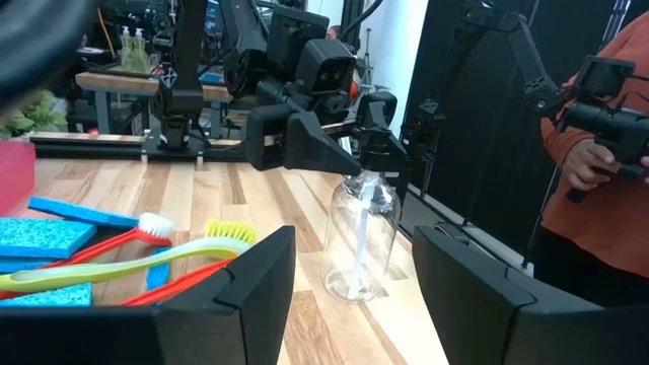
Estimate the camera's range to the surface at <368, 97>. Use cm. 33.6 cm or so.
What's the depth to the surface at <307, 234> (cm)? I'd estimate 48.5 cm.
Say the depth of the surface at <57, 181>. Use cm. Maybe 53.2 cm.
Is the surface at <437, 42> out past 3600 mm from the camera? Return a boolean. False
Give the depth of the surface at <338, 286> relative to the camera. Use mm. It's 353 mm away.
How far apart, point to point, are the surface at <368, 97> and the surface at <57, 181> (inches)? About 20.8 in apart.
